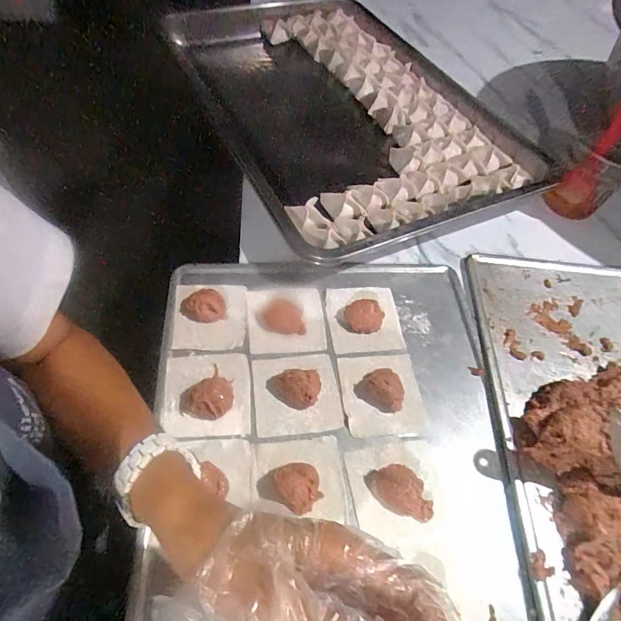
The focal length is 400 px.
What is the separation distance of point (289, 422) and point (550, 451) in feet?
0.748

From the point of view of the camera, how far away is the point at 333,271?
465mm

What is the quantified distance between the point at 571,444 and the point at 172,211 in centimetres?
43.4

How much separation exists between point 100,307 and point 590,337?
53.8 centimetres

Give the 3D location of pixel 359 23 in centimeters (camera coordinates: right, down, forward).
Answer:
(8.0, -47.4, 66.9)

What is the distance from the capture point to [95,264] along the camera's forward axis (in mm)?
417

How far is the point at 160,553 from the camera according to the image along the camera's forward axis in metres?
0.295

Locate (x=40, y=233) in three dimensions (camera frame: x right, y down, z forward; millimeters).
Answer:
(-185, -52, 267)

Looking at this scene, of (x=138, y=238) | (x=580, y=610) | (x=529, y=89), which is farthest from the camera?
(x=529, y=89)

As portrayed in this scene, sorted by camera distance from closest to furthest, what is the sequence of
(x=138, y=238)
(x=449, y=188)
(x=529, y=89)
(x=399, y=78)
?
1. (x=138, y=238)
2. (x=449, y=188)
3. (x=399, y=78)
4. (x=529, y=89)

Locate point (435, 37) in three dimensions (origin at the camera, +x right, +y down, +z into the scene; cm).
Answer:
(26.9, -58.9, 87.6)

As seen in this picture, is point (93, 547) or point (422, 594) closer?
point (422, 594)

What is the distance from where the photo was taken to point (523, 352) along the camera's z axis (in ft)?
1.392

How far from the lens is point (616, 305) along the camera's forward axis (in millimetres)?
474

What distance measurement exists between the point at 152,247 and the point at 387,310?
26.7 centimetres

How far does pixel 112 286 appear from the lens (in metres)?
0.428

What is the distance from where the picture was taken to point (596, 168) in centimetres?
48.2

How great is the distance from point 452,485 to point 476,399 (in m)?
0.087

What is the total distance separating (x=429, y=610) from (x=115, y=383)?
9.21 inches

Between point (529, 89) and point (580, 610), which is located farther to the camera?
point (529, 89)

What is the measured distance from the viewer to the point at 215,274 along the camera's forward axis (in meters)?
0.440

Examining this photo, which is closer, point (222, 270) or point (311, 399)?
point (311, 399)

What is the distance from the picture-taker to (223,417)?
359mm
